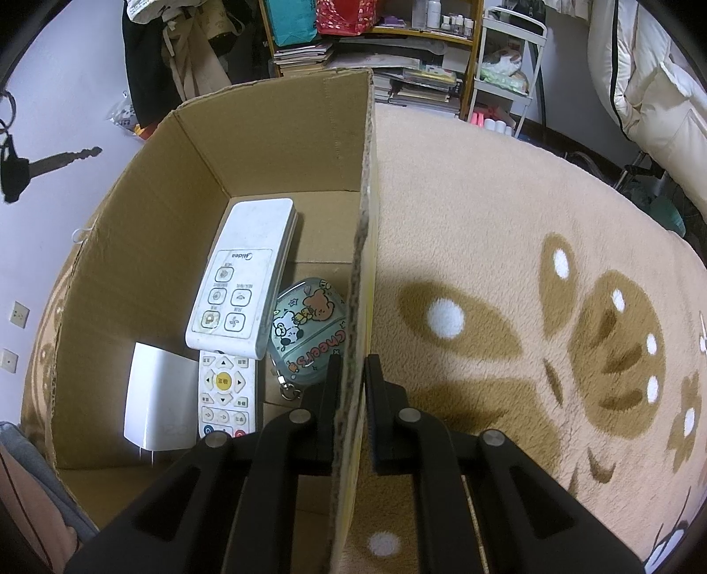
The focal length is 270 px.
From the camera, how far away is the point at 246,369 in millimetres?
154

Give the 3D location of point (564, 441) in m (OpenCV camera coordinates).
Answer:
(0.154, 0.109, 0.132)

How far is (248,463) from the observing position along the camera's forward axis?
0.208ft

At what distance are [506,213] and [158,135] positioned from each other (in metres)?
0.285

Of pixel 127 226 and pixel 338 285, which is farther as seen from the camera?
pixel 338 285

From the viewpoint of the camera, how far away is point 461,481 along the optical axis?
50mm

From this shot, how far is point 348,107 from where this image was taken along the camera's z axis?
0.461 feet

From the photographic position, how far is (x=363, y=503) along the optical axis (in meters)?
0.130

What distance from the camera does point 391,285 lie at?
0.189 meters

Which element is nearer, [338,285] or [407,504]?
[407,504]

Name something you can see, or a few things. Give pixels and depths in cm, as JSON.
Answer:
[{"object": "smaller remote", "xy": [226, 392], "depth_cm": 14.9}]

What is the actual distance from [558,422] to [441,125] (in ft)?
1.079

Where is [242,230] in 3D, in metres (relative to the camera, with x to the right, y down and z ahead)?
(-0.074, -0.041, 0.168)

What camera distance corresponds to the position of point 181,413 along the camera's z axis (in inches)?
5.25

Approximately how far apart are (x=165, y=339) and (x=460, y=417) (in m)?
0.207

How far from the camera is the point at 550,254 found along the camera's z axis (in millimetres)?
192

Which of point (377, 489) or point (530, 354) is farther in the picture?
point (530, 354)

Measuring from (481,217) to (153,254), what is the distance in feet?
0.836
